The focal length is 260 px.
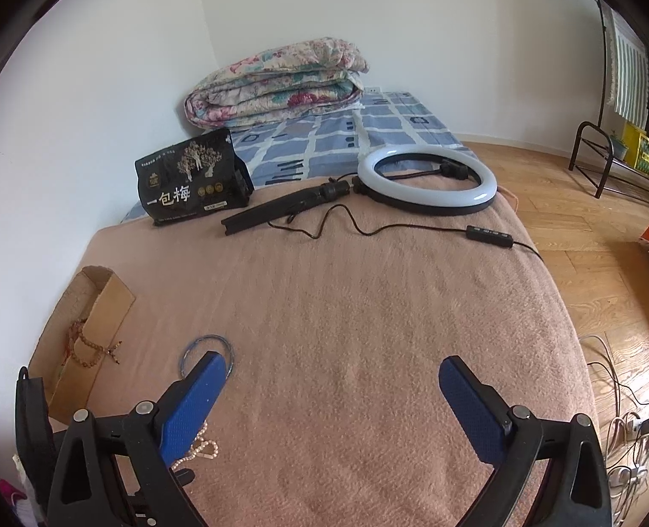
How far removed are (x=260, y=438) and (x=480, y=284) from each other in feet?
0.91

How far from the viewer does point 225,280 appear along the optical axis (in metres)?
0.33

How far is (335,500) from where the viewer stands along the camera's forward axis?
141 mm

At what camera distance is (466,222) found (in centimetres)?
33.3

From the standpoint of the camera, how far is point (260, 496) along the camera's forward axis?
0.485ft

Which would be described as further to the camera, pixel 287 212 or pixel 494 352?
pixel 287 212

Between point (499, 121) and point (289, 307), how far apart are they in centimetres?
169.5

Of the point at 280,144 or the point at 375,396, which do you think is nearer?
the point at 375,396

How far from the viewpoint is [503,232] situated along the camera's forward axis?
29.7 cm

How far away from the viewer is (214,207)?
1.472 ft

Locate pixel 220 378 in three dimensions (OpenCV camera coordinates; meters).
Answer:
(-0.046, 0.050, 0.100)

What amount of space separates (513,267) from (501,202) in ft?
0.52

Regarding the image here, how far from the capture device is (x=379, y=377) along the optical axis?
0.21 metres

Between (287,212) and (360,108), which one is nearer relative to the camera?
(287,212)

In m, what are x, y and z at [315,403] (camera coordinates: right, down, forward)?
(-0.008, 0.122, 0.205)

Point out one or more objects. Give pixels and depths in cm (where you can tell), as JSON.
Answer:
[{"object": "floral quilt", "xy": [277, 85], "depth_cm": 82.4}, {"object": "black snack bag", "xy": [192, 182], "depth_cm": 42.8}, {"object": "white ring light", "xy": [428, 180]}, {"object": "blue checked sheet", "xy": [353, 131], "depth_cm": 70.4}]

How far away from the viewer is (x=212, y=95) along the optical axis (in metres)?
0.83

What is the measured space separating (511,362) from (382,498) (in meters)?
0.17
